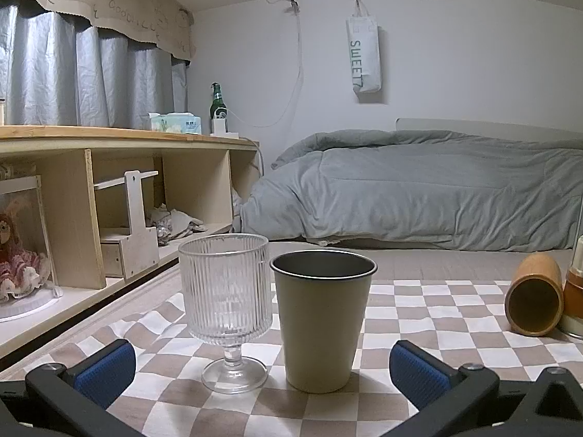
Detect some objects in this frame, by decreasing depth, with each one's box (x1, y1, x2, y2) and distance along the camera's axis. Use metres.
- green glass bottle: [210, 83, 228, 121]; 1.498 m
- tissue pack: [149, 113, 201, 135]; 1.171 m
- beige metal cup: [271, 249, 377, 394]; 0.271 m

